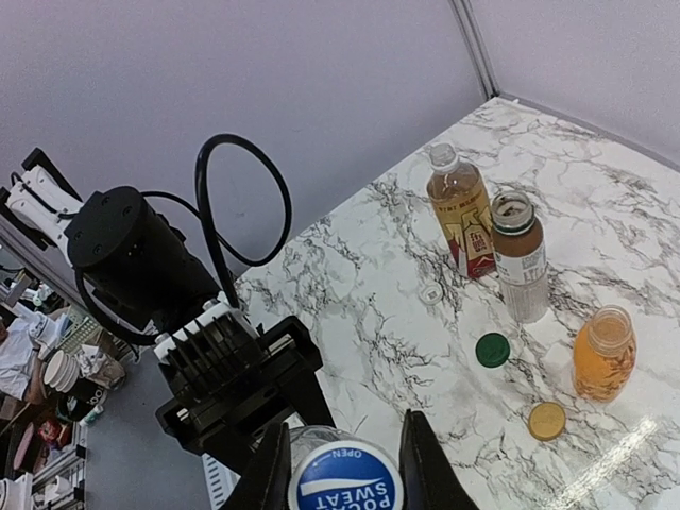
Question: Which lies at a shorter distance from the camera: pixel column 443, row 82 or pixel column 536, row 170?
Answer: Pixel column 536, row 170.

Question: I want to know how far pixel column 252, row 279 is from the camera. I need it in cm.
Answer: About 70.8 cm.

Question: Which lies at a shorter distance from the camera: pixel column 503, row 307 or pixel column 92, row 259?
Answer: Pixel column 92, row 259.

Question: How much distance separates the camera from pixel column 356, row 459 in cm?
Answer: About 7.8 cm.

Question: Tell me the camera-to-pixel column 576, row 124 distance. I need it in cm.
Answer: About 53.3 cm.

